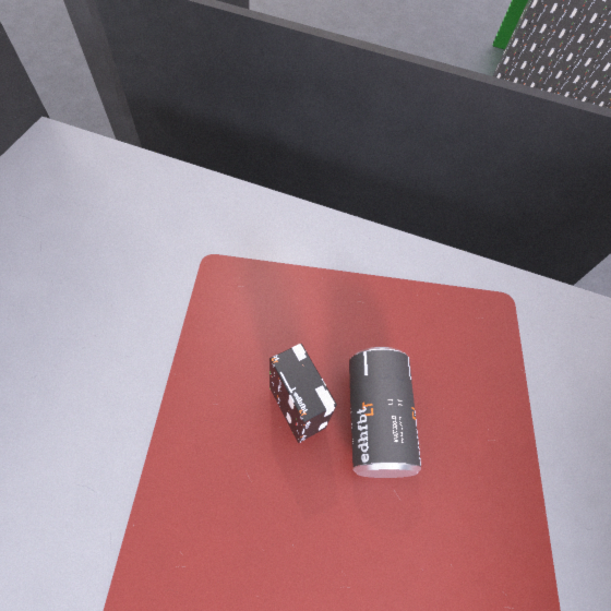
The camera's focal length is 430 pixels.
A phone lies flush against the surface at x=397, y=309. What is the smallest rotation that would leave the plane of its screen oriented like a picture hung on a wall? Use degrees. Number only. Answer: 90
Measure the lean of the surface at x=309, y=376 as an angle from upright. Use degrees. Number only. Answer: 90
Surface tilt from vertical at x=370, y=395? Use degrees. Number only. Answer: 56
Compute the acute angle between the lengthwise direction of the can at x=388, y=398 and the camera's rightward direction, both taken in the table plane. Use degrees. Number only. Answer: 89
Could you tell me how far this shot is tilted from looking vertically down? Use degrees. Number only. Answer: 29
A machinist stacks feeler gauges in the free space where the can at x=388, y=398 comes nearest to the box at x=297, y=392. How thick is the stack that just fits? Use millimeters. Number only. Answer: 23
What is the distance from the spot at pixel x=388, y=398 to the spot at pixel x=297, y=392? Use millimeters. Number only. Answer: 95
